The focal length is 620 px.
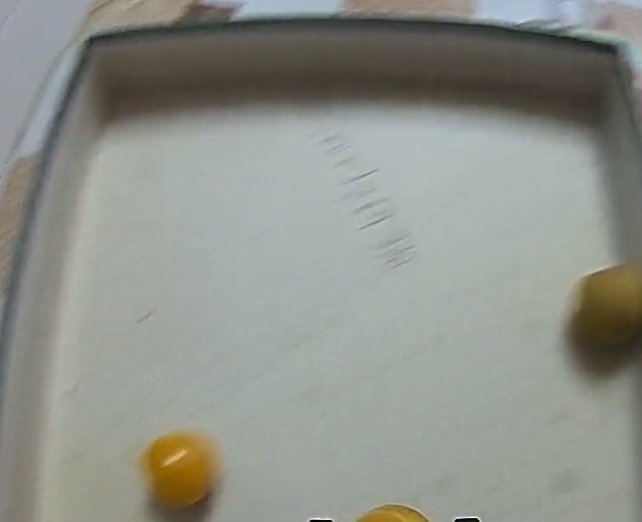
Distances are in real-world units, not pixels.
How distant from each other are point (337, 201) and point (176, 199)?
59 millimetres

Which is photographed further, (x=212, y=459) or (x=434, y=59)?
(x=434, y=59)

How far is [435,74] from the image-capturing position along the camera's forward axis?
236mm

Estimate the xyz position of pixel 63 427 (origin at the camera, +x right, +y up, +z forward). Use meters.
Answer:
(-0.088, -0.052, 0.191)

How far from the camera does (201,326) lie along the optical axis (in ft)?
0.661

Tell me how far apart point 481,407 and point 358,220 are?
76 millimetres

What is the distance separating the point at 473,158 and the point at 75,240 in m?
0.149

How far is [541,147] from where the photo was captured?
8.85 inches

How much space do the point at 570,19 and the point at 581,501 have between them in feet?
0.712

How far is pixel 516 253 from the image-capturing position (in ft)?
0.675

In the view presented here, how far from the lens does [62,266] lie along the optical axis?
209 mm

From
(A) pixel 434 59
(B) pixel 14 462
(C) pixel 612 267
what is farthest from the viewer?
(A) pixel 434 59

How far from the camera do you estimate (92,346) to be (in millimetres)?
202

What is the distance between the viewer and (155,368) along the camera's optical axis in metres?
0.196

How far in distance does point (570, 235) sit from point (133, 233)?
157mm

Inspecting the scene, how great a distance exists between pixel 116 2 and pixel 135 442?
0.214 m

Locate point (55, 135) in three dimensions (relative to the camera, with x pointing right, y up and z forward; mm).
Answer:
(-94, 47, 204)

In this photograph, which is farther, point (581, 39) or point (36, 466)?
point (581, 39)

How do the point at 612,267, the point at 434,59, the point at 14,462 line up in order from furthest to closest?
the point at 434,59
the point at 612,267
the point at 14,462

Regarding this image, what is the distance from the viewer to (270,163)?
0.227m

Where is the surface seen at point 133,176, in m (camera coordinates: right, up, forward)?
(-0.072, 0.034, 0.230)

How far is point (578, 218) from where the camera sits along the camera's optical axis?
211mm
